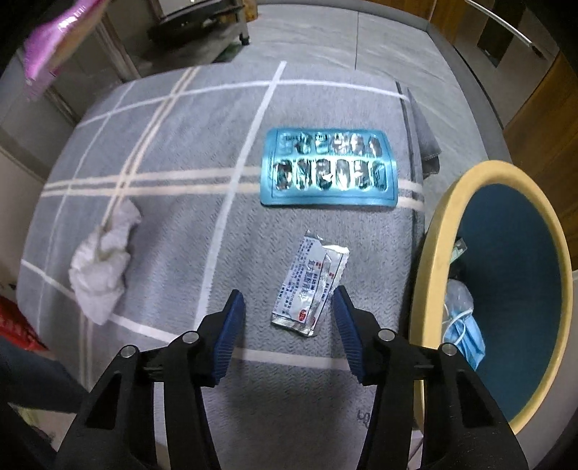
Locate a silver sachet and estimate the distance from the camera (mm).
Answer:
(311, 286), 122 mm

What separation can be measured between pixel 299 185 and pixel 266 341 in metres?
0.102

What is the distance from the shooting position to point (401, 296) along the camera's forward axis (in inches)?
4.95

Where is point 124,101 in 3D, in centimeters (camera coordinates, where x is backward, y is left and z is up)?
(-20.8, 24.5, 20.2)

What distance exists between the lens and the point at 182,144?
17.3 cm

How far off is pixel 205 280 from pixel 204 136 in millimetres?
127

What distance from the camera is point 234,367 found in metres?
0.120

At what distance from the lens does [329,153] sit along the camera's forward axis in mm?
149

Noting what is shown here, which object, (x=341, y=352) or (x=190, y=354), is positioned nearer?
(x=190, y=354)

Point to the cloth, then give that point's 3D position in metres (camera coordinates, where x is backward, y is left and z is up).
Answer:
(181, 163), at (-0.167, 0.095, 0.065)

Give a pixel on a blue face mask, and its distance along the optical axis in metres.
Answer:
[466, 336], 0.177 metres

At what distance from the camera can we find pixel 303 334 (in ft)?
0.393

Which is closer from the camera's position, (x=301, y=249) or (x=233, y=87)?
(x=301, y=249)

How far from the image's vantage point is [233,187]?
0.156 m

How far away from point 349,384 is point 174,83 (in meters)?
0.358

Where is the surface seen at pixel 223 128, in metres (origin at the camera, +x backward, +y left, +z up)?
(-0.175, 0.061, 0.098)

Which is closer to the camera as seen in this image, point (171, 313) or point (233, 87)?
point (171, 313)

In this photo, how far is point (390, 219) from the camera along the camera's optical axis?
0.141 m

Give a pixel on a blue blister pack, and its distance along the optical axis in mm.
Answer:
(329, 168), 146 mm

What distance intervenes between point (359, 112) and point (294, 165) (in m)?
0.090

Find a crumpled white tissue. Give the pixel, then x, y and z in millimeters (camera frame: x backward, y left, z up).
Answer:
(103, 271), at (-115, 134, -24)

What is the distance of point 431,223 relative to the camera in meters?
0.117

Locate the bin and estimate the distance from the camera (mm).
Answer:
[434, 253], 102 mm
